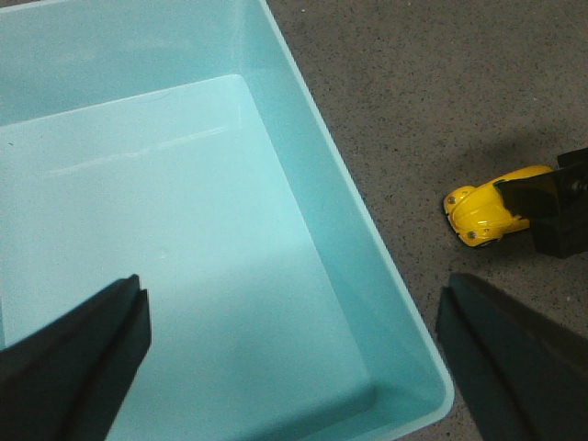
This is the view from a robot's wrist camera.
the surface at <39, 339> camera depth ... 7.5cm.
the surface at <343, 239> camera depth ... 28.3cm.
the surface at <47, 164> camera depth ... 35.9cm.
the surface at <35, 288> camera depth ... 31.5cm.
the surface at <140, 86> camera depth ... 38.8cm.
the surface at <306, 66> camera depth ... 43.0cm.
